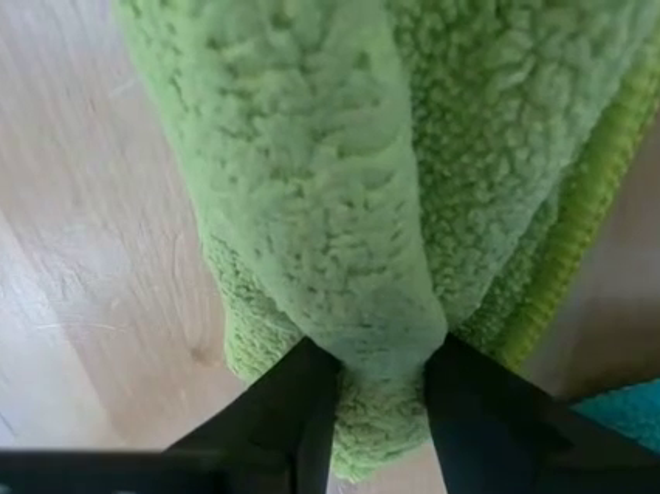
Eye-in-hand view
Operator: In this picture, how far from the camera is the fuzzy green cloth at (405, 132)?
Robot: 6.7 cm
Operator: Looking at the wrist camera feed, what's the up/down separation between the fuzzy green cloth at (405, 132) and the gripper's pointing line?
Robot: Up: 5.0 cm
